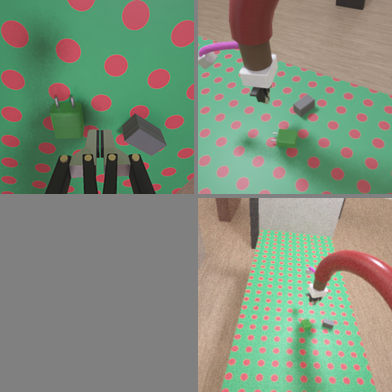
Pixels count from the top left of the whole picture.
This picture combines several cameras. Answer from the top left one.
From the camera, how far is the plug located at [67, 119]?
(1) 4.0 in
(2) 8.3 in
2
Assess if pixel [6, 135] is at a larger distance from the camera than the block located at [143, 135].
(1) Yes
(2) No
1
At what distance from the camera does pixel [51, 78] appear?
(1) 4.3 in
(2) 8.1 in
2
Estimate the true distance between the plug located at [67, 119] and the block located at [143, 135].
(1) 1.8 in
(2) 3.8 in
2
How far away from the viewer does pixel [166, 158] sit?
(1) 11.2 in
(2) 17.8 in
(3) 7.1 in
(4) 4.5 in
1
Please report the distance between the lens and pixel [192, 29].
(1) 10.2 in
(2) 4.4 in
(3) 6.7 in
3
